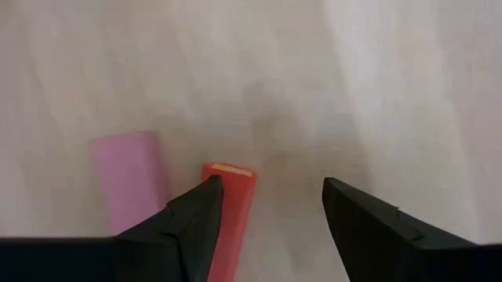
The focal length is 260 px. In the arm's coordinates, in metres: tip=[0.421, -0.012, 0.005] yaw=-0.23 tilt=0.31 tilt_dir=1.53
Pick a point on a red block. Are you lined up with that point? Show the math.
Red block: at (227, 211)
Spot straight below the gripper: (275, 180)
Gap right in the image ≈ -0.020 m
Gap up in the image ≈ -0.011 m
Image right, in the arm's axes = (cos(yaw), sin(yaw)) = (cos(-0.23), sin(-0.23)) = (0.974, -0.228)
Image up, in the arm's axes = (-sin(yaw), cos(yaw)) = (0.228, 0.974)
Move = gap right · image right + gap up · image up = -0.020 · (0.974, -0.228) + (-0.011) · (0.228, 0.974) = (-0.022, -0.006) m
Goal = tip + move = (0.421, -0.012) + (-0.022, -0.006) = (0.399, -0.018) m
Distance to move = √((-0.022)² + (-0.006)²) = 0.023 m
Lined up (within 0.02 m)? 0.023 ≥ 0.02, so no
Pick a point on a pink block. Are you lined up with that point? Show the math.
Pink block: at (129, 176)
Spot straight below the gripper: (275, 180)
Gap right in the image ≈ -0.067 m
Gap up in the image ≈ 0.002 m
Image right, in the arm's axes = (cos(yaw), sin(yaw)) = (cos(-0.23), sin(-0.23)) = (0.974, -0.228)
Image up, in the arm's axes = (-sin(yaw), cos(yaw)) = (0.228, 0.974)
Move = gap right · image right + gap up · image up = -0.067 · (0.974, -0.228) + 0.002 · (0.228, 0.974) = (-0.065, 0.017) m
Goal = tip + move = (0.421, -0.012) + (-0.065, 0.017) = (0.356, 0.005) m
Distance to move = √((-0.065)² + 0.017²) = 0.067 m
Lined up (within 0.02 m)? 0.067 ≥ 0.02, so no
